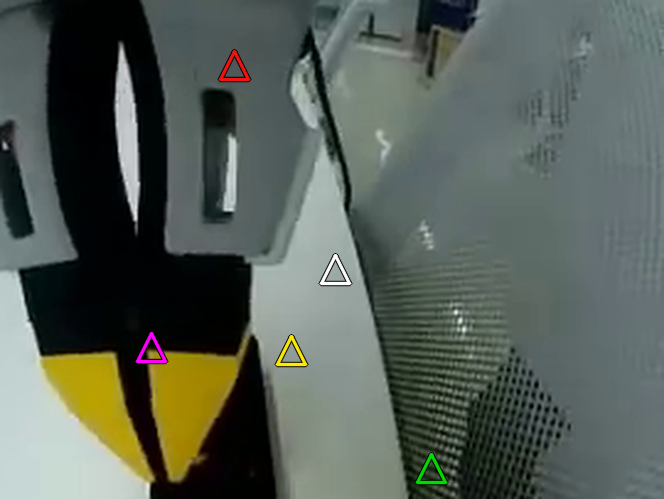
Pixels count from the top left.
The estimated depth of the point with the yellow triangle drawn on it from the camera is 8 in.
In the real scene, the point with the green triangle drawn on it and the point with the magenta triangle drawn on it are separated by 5 in, point to point.
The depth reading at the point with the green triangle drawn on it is 7 in.
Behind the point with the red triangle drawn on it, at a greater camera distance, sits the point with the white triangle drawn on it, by 7 in.
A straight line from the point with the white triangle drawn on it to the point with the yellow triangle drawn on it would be 3 in long.
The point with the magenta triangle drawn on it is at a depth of 4 in.
